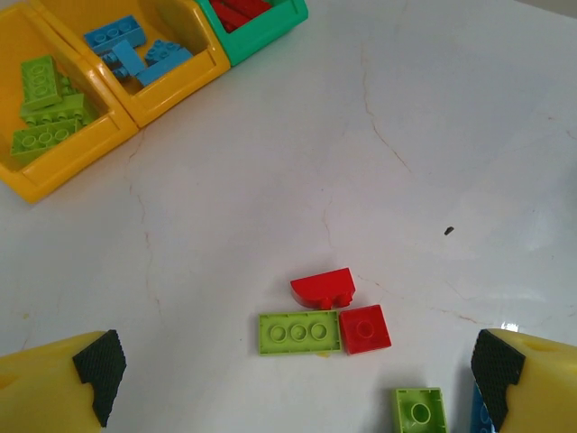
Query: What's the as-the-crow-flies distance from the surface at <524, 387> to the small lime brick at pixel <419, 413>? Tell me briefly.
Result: Approximately 204mm.
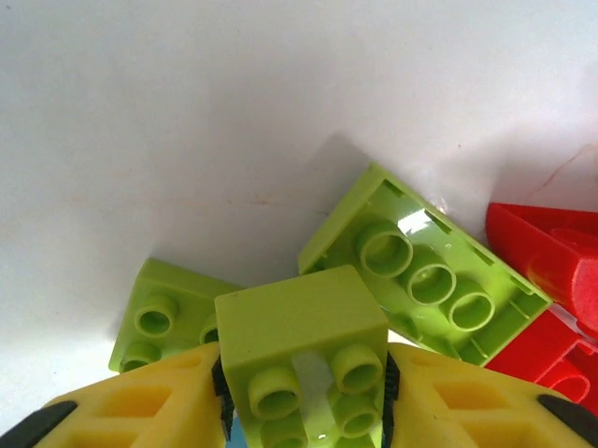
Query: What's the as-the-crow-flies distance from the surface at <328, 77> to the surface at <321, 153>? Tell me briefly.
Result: Approximately 17mm.
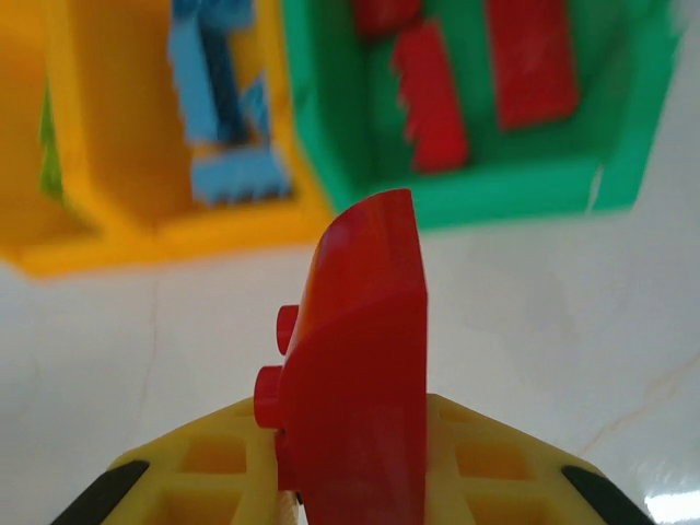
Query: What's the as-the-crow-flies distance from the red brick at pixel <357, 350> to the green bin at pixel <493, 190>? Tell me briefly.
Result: Approximately 139mm.
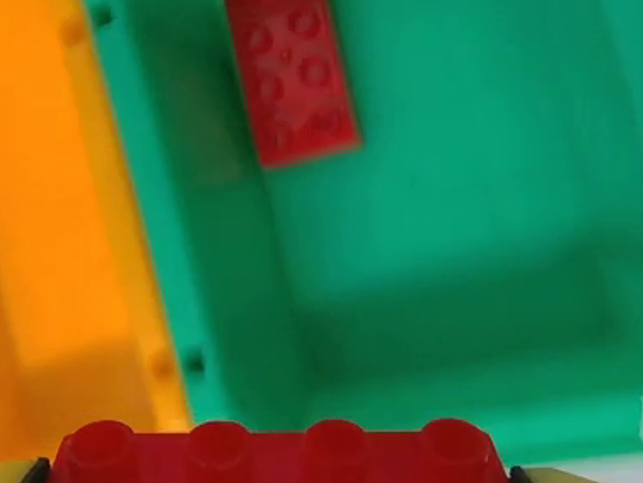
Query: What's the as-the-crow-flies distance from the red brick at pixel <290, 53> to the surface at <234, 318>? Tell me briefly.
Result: Approximately 89mm.
